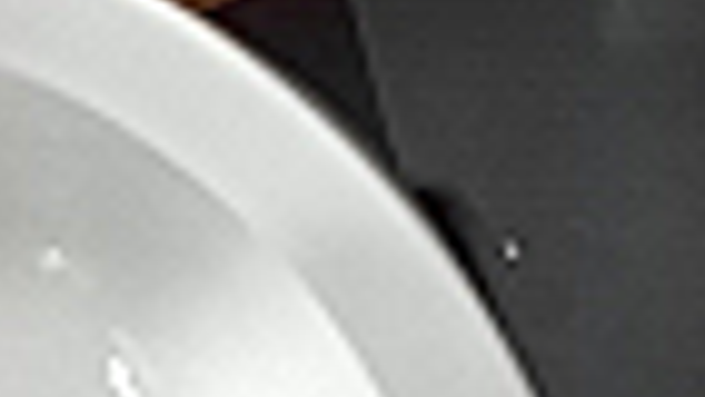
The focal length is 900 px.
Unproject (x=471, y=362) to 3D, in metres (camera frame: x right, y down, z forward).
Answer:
(0.017, 0.023, 0.131)

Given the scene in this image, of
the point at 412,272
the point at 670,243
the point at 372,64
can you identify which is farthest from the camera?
the point at 372,64

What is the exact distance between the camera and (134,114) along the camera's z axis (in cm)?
13.6

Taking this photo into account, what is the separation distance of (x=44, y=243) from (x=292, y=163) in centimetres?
5.1

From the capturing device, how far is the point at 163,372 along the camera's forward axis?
0.15 m

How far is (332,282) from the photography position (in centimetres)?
13.3

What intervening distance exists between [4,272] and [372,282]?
0.07m

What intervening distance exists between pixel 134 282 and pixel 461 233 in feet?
1.08

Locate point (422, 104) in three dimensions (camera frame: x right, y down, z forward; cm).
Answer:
(3.7, -5.1, 48.4)

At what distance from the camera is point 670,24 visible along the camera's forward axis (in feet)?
1.42

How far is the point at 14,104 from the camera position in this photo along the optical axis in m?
0.14

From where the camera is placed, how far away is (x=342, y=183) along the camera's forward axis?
127 millimetres

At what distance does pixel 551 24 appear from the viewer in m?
0.46

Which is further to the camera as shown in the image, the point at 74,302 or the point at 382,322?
the point at 74,302

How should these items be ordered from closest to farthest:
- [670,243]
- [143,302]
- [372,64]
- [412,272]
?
[412,272]
[143,302]
[670,243]
[372,64]

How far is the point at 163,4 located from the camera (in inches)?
4.87

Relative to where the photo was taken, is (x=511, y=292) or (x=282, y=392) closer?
(x=282, y=392)

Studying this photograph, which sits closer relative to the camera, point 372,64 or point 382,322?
point 382,322

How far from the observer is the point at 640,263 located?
1.413ft

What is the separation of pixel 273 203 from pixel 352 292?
1.7 centimetres

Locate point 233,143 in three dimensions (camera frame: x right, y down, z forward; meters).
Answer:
(-0.018, -0.008, 0.132)

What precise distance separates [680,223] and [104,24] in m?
0.35

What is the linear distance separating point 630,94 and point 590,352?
0.409 feet
